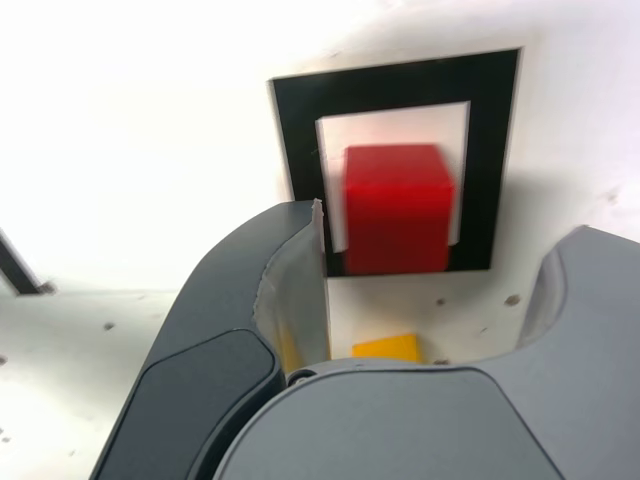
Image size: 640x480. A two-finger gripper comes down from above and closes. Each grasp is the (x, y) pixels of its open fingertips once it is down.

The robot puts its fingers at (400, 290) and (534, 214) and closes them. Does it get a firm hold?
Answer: No

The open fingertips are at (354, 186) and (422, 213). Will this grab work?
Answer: No

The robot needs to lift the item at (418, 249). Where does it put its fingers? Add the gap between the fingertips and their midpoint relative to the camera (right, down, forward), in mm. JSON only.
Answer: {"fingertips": [[320, 197], [463, 193]], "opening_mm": 62, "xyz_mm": [32, -20, 170]}

